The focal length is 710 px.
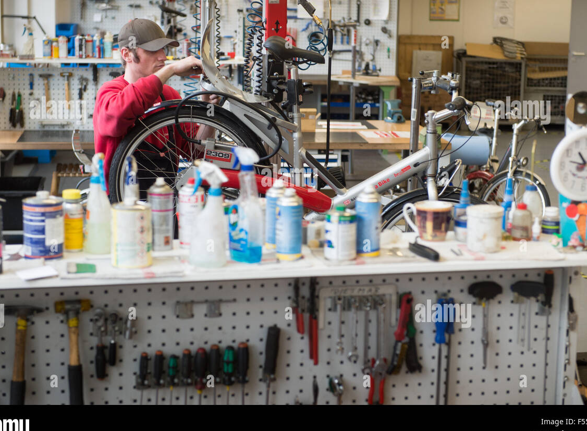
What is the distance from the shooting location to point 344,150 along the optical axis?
6.69 m

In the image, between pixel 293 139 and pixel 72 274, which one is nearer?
pixel 72 274

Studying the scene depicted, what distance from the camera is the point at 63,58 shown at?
5590 millimetres

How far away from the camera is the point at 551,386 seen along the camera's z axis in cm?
214

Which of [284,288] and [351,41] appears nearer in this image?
[284,288]

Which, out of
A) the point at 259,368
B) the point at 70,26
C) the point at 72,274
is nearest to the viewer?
the point at 72,274

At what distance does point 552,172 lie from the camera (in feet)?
6.32

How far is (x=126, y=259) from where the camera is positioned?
177 centimetres

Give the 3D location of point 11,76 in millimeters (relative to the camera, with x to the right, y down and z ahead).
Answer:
(-2142, -1052, 5372)

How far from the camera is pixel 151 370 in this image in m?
1.95

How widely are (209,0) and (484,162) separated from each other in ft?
7.68

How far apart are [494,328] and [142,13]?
23.7 ft

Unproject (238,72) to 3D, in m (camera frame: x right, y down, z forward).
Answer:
(-0.48, -1.25, 6.22)

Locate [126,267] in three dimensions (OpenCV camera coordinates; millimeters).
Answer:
(-414, 128, 1770)

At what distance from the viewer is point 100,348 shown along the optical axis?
6.25 ft

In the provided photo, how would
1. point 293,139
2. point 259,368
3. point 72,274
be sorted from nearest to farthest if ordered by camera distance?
point 72,274
point 259,368
point 293,139

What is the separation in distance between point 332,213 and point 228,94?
117cm

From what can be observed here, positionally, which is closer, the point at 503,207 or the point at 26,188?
the point at 503,207

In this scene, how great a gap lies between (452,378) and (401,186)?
3.46 m

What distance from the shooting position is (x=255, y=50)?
3.50 m

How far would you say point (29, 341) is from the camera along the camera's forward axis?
189 cm

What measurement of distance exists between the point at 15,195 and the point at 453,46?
29.4 feet

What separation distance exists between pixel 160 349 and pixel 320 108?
673 centimetres
